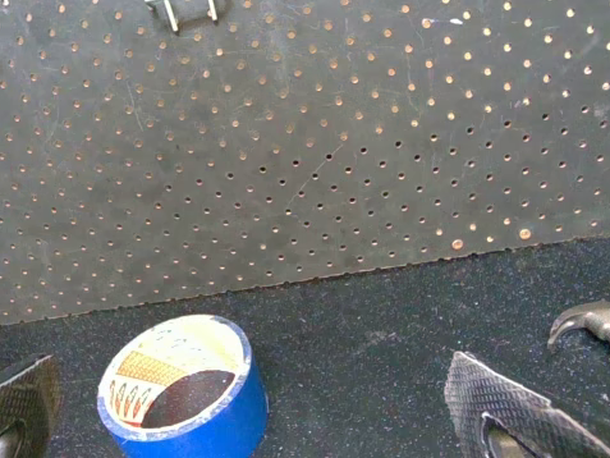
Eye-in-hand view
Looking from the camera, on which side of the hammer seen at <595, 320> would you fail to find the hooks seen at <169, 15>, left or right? right
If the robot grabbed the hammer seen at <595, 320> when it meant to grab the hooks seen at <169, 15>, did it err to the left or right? right
